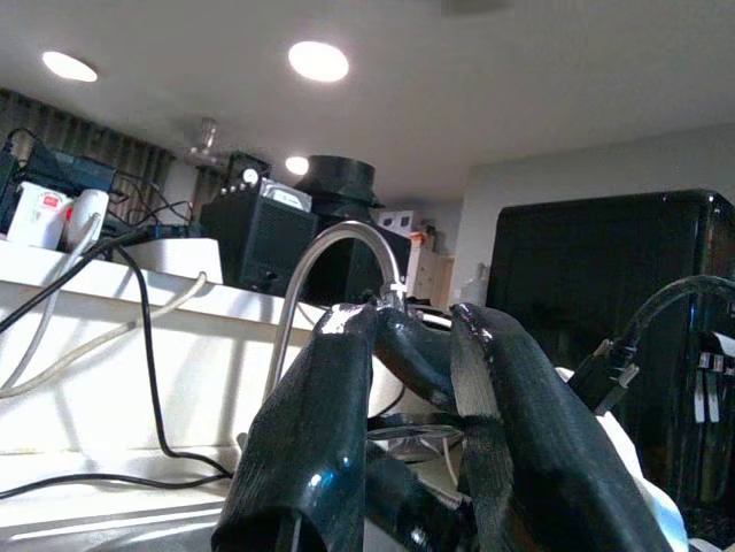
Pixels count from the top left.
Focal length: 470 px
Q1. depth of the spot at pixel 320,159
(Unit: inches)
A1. 34.3 in

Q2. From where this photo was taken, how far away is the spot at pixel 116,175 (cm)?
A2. 53.7 cm

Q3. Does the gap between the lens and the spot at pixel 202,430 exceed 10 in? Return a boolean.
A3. True

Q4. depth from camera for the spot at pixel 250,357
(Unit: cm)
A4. 62.2 cm

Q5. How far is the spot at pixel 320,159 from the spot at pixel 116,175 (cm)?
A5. 40.5 cm

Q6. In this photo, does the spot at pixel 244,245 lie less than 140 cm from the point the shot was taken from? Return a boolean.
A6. True

